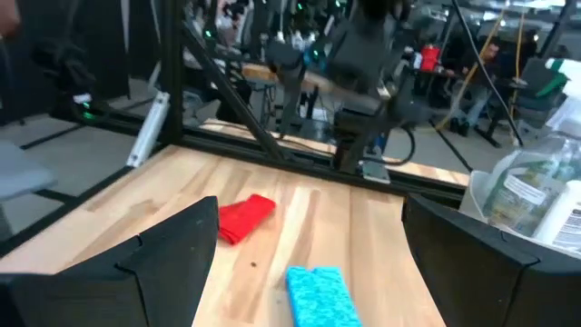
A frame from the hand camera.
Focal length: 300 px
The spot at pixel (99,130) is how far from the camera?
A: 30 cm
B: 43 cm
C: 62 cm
C

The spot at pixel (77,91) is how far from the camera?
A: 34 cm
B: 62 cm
B

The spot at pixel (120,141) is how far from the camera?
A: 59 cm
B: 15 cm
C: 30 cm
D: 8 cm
A

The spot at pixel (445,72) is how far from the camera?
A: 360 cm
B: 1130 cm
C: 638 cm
A

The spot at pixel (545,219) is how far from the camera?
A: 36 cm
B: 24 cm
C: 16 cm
A

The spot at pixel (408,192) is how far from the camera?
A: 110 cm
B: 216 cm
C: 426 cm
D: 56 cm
D

